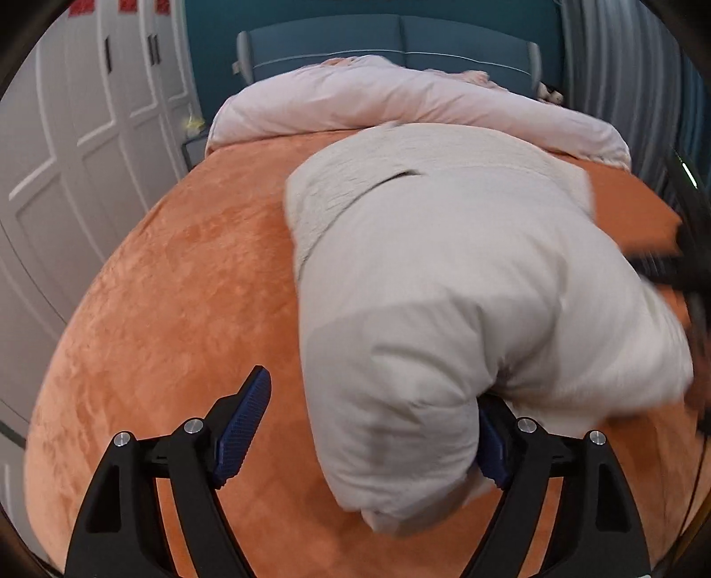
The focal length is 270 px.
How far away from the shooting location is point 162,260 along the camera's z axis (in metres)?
0.305

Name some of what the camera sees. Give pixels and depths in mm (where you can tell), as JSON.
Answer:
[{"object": "rolled pink duvet", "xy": [399, 97], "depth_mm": 634}, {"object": "teal headboard", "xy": [399, 40]}, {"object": "pale grey padded coat", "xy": [444, 266]}, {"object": "grey curtain", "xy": [623, 66]}, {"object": "orange plush bed cover", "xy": [177, 289], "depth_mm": 264}]

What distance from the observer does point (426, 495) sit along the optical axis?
7.3cm

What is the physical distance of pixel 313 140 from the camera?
664 millimetres

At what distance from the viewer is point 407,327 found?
70 mm

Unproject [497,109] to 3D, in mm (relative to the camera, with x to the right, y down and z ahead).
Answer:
(420, -575, 602)

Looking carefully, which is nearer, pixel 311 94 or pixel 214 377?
pixel 214 377

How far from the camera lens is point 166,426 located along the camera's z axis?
158mm

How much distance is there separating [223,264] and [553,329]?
31.3 cm

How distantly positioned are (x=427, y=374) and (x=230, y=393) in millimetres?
168

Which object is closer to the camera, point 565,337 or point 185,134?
point 565,337

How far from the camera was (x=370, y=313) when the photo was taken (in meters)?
0.076

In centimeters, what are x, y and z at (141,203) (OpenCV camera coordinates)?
(-108.4, -48.3, 99.5)

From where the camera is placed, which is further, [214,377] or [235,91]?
[235,91]

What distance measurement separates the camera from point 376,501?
0.073 metres

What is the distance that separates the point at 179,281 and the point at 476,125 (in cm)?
84.2

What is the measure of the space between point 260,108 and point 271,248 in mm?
669

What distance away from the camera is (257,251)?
11.98 inches
